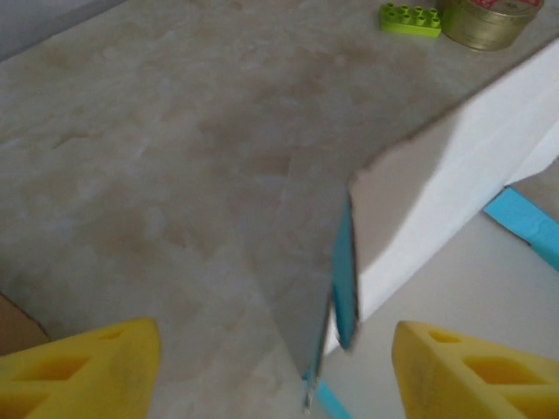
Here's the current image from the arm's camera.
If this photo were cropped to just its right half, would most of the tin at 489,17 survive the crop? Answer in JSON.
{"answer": "yes"}

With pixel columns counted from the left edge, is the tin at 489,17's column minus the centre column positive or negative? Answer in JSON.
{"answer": "positive"}

